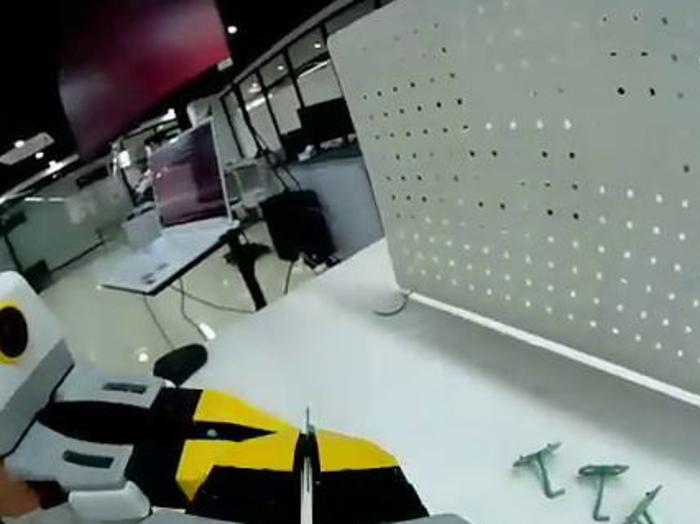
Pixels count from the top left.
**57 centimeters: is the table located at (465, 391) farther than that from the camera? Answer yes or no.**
no

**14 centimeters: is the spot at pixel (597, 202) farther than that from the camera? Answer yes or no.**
yes

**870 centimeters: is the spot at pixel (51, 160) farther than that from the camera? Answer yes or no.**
no

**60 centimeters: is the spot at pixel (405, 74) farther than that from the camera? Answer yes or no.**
no

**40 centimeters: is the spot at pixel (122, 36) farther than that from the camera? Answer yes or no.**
yes

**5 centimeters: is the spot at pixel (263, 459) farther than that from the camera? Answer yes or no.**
yes

